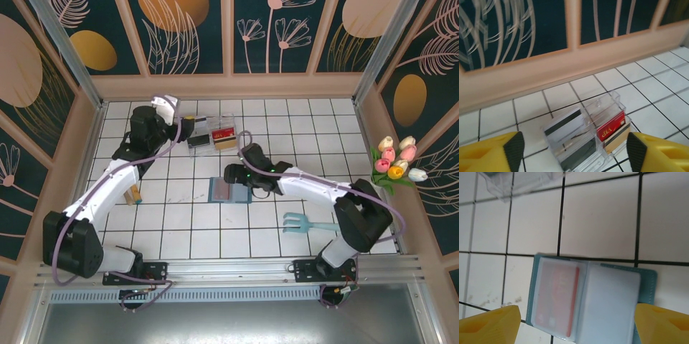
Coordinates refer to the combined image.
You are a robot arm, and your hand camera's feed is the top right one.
Operator: how should u move the fingers to reach the dark card at (577, 155) (side, height, depth)
Tell me briefly.
Robot: Should be 0.7 cm right, 17.3 cm down and 11.9 cm forward.
Operator: Left or right: which way must the jaws travel to line up with the red card at (612, 128)? Tell me briefly.
Robot: The red card at (612, 128)? right.
Operator: What advance is still needed to bring the fingertips level with the brownish-gold card at (617, 138)? Tell me briefly.
Robot: The brownish-gold card at (617, 138) is 17.5 cm ahead.
Operator: In 3D, how far are the fingertips from the tray at (617, 103)? Tell me briefly.
Robot: The tray at (617, 103) is 37.3 cm away.
Operator: Distance between end-effector fingertips and the striped white-grey card at (563, 123)? Tell me briefly.
Robot: About 19.4 cm straight-line.
Operator: Before grasping the brownish-gold card at (617, 138), does the gripper need to go left? (Y/N)
Robot: N
